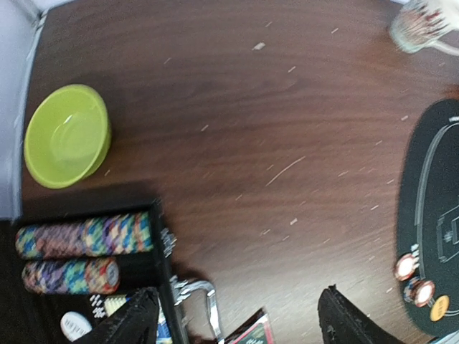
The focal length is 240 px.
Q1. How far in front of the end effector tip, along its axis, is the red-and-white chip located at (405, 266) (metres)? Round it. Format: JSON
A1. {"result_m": 0.14}

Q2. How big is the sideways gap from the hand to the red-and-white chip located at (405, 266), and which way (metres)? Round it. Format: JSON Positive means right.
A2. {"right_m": 0.25}

